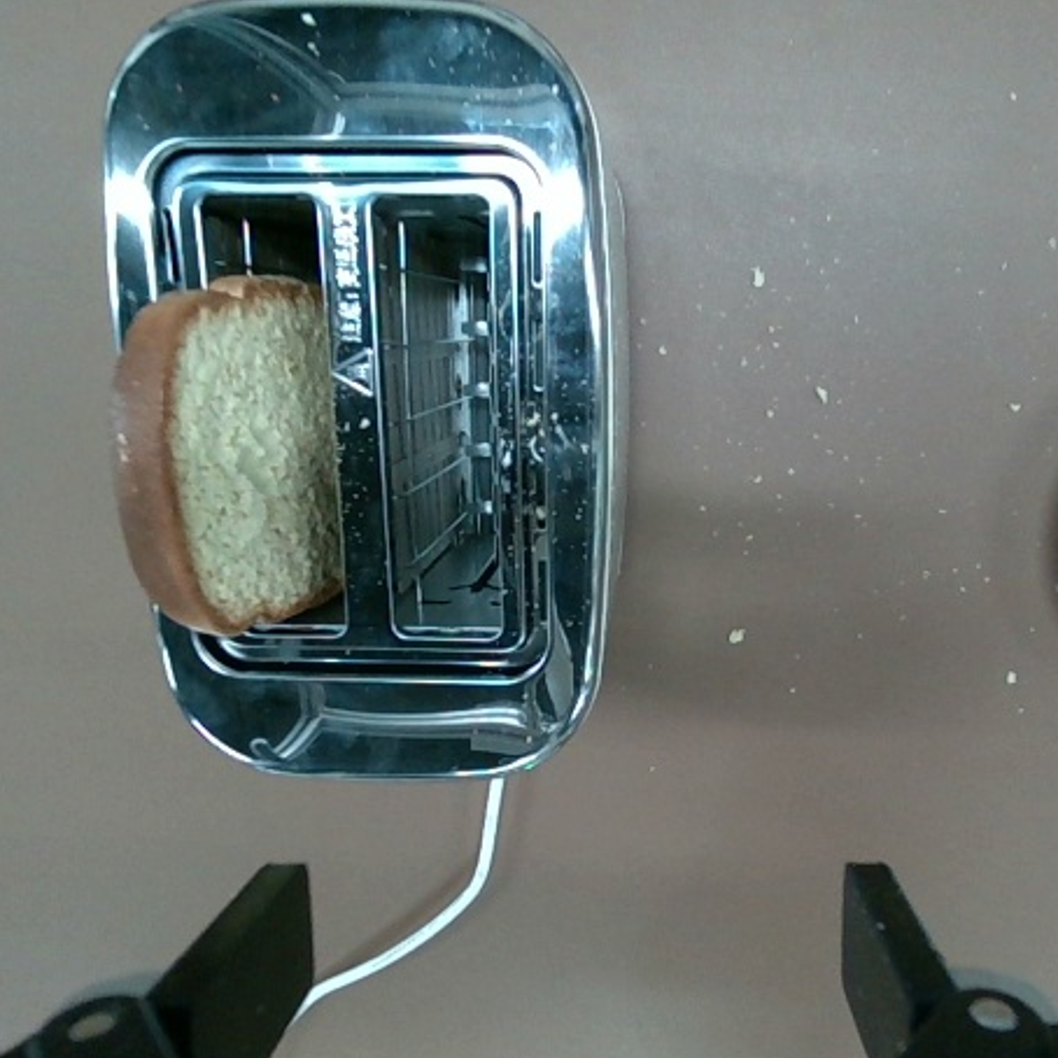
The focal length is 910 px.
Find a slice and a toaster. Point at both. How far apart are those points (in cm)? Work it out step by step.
Slice: at (227, 485), depth ~ 25.6 cm
Toaster: at (378, 147), depth ~ 25.9 cm
Difference across the image ~ 10.6 cm
Depth difference = 25.9 - 25.6 = 0.3 cm
Straight-line distance = sqrt(difference across the image**2 + depth difference**2) = sqrt(10.6**2 + 0.3**2) = 10.6 cm
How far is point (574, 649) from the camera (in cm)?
29.7
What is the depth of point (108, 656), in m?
0.49
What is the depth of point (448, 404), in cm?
33.3
